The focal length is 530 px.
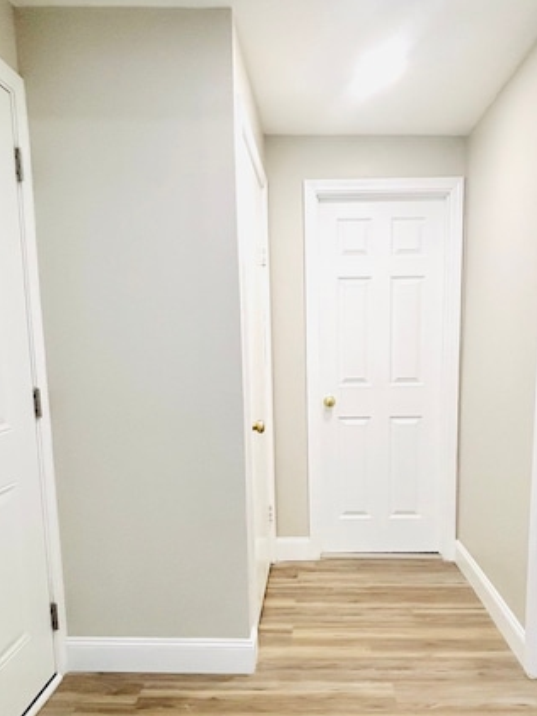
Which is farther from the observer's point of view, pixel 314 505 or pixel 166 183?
pixel 314 505

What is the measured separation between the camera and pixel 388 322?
3.01 metres

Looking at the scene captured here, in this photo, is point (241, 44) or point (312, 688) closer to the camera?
point (312, 688)

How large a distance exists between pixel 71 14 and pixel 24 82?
0.88 feet

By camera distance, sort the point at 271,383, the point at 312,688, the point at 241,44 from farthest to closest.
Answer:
the point at 271,383 → the point at 241,44 → the point at 312,688

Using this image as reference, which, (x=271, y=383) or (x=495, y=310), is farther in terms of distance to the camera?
(x=271, y=383)

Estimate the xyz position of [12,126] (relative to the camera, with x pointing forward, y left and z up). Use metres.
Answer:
(1.97, 0.81, 0.72)

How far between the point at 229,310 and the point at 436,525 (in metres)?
1.93

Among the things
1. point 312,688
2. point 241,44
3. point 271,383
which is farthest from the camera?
point 271,383

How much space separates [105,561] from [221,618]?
485mm

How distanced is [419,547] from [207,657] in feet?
5.13

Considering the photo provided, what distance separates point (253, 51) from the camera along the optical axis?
221cm

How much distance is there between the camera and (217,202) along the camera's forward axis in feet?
6.44

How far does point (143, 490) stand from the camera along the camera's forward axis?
198 centimetres

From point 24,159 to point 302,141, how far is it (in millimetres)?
1507

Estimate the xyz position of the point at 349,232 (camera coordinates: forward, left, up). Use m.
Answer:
(3.05, -0.47, 0.65)

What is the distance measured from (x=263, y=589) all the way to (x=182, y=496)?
0.89 m

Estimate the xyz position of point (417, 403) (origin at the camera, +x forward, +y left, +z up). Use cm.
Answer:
(300, -87, -29)

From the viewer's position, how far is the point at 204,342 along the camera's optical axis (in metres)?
1.95

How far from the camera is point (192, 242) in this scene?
6.44 ft

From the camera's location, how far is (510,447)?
210 cm

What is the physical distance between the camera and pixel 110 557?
1979 mm

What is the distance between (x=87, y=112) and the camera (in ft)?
6.58
